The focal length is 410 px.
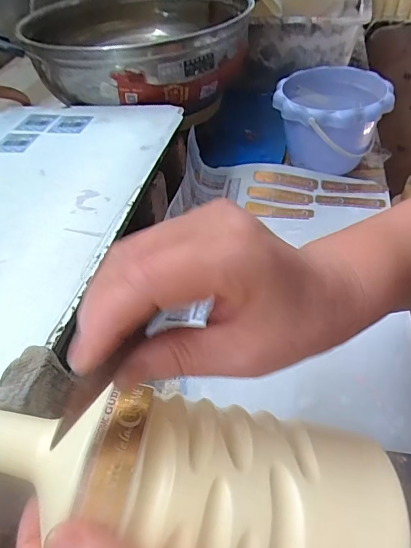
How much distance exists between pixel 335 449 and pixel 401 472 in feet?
0.46

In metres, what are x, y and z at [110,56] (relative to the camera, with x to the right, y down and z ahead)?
(-0.110, -0.253, 0.486)

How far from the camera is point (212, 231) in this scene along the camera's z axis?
15.7cm

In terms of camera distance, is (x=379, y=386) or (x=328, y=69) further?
(x=328, y=69)

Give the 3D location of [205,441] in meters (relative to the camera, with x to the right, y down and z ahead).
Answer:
(0.000, 0.084, 0.206)

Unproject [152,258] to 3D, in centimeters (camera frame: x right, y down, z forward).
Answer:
(-1.9, -0.5, 15.2)

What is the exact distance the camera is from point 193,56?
0.51m

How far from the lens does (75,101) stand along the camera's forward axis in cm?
55.4

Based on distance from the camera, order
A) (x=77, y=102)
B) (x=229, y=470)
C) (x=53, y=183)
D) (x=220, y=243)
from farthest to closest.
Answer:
(x=77, y=102) → (x=53, y=183) → (x=229, y=470) → (x=220, y=243)

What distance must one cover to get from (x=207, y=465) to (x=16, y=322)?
18.3cm

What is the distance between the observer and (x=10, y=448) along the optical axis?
20.9cm

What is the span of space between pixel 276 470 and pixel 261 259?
0.376 feet

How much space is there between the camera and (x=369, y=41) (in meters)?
1.21

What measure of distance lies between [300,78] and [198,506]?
0.59m

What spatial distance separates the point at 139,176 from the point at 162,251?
10.95 inches

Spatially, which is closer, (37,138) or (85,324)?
(85,324)

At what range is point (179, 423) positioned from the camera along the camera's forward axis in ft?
0.69

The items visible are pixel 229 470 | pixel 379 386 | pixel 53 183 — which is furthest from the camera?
pixel 53 183

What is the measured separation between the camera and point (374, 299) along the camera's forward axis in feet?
0.70

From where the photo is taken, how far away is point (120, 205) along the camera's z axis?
1.265 ft

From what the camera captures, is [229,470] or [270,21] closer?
[229,470]

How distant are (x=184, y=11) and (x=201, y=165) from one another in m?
0.31

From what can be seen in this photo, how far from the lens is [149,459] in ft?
0.64
